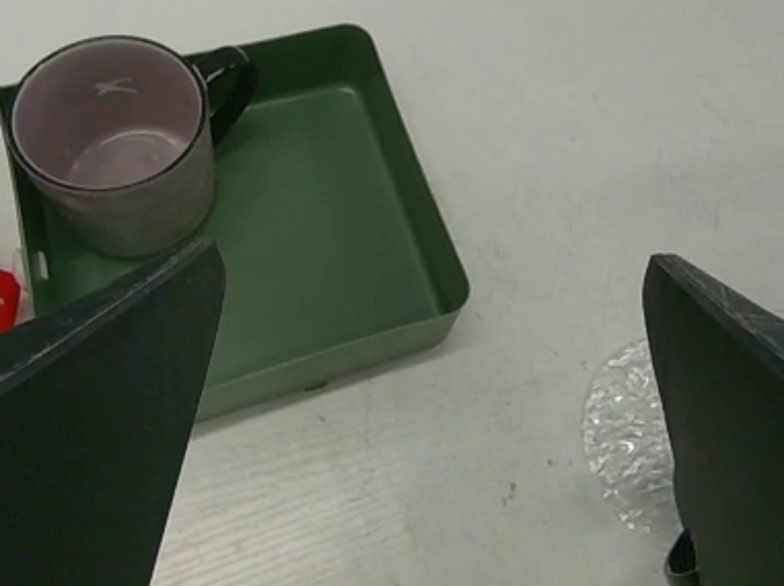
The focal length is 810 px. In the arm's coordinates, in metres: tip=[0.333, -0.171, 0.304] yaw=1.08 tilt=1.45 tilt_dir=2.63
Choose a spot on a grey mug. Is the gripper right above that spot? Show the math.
Grey mug: pixel (120, 120)
Going straight down, the gripper lands at: (344, 520)
Error right in the image ≈ -0.140 m
Error up in the image ≈ 0.188 m
Image right, in the arm's axes = (cos(yaw), sin(yaw)) = (cos(1.08), sin(1.08)) = (0.471, 0.882)
Image up, in the arm's axes = (-sin(yaw), cos(yaw)) = (-0.882, 0.471)
Move = error right × image right + error up × image up = -0.140 × (0.471, 0.882) + 0.188 × (-0.882, 0.471) = (-0.232, -0.035) m
Goal = tip + move = (0.333, -0.171) + (-0.232, -0.035) = (0.101, -0.206) m
Length of the move = √((-0.232)² + (-0.035)²) = 0.235 m
Lined up (within 0.02 m)? 0.235 ≥ 0.02, so no
